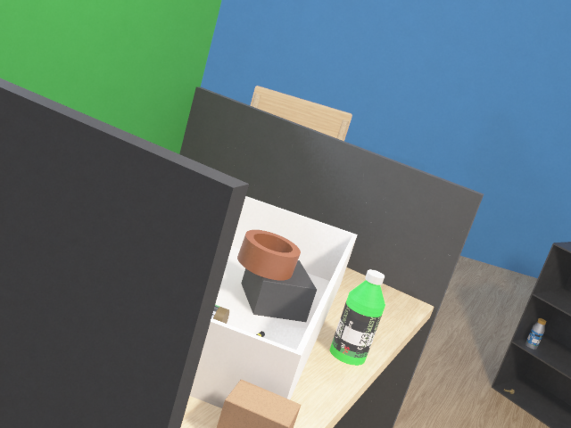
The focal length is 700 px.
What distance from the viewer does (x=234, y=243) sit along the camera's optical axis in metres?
1.557

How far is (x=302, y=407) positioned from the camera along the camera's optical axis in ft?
3.406

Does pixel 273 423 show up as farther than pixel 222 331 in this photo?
No

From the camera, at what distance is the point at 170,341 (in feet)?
1.531

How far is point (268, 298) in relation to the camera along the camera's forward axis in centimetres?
126.5

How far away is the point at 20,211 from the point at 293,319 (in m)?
0.835

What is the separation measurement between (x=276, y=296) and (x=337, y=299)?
227 millimetres

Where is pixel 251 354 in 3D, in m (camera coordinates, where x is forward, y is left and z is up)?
(0.947, 0.046, -0.189)

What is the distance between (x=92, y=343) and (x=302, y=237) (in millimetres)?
1036

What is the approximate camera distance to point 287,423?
87.2 centimetres

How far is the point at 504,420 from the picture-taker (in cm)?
262.9

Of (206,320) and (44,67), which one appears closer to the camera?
(206,320)

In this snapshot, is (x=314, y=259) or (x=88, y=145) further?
(x=314, y=259)

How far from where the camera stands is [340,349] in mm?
1203

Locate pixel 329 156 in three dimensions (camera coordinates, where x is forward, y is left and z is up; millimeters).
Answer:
(1623, -102, 133)

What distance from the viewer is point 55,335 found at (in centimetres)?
51.2

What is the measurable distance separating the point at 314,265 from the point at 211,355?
59.5 centimetres

